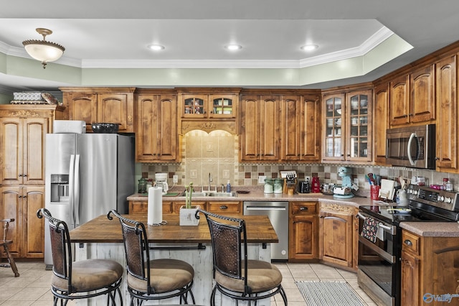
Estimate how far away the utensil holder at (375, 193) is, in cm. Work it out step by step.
Opposite edges: (375, 185), (375, 200)
True span ≈ 19.9 cm
Span in the image = 200 - 185 = 15 px
Focal length ≈ 340 px
Depth = focal length * true span / span in the image = 340 * 19.9 / 15 = 451.1 cm
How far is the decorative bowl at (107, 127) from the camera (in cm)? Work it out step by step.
Opposite edges: (91, 127), (119, 128)
True span ≈ 37.2 cm
Span in the image = sqrt((119 - 91)^2 + (128 - 127)^2) = 28 px
Depth = focal length * true span / span in the image = 340 * 37.2 / 28 = 451.7 cm
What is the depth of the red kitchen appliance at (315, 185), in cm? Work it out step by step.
Opposite edges: (315, 176), (315, 193)
True span ≈ 25.1 cm
Span in the image = 193 - 176 = 17 px
Depth = focal length * true span / span in the image = 340 * 25.1 / 17 = 502.0 cm
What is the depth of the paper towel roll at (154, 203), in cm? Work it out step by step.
Opposite edges: (155, 186), (155, 225)
True span ≈ 31.4 cm
Span in the image = 225 - 186 = 39 px
Depth = focal length * true span / span in the image = 340 * 31.4 / 39 = 273.7 cm
